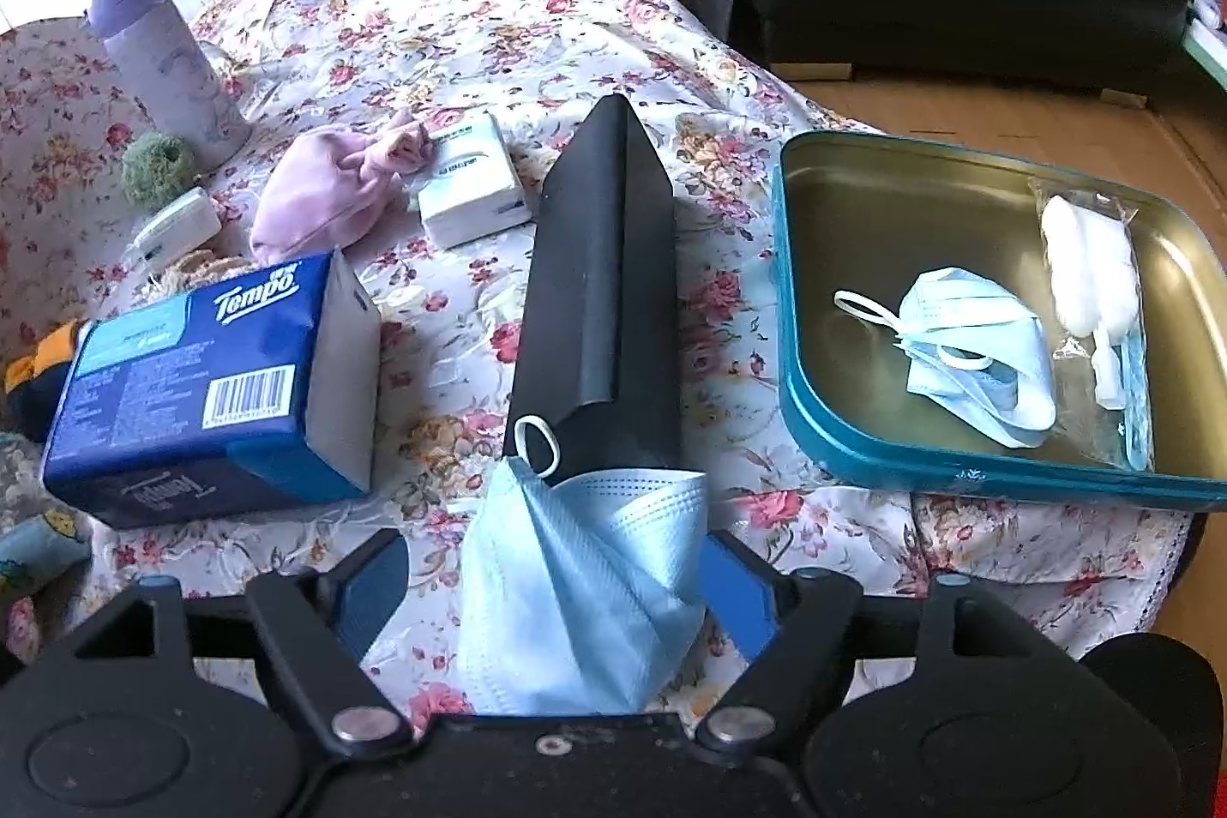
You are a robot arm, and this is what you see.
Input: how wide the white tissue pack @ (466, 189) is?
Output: 49 millimeters.
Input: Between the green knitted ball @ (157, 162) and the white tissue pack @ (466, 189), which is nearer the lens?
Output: The white tissue pack.
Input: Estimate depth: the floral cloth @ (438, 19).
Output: 483 millimeters.
